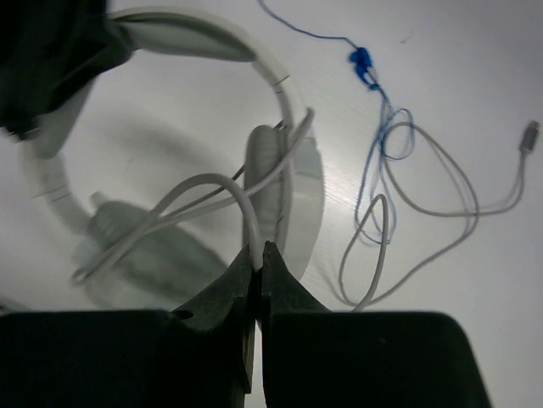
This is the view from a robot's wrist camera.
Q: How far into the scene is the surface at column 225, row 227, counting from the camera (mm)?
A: 397 mm
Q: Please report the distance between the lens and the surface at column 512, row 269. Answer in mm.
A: 469 mm
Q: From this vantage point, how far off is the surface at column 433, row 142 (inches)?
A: 17.7 in
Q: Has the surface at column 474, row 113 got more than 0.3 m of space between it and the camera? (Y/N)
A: Y
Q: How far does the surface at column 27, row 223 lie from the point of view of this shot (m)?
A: 0.358 m
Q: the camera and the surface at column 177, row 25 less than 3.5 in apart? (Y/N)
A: N
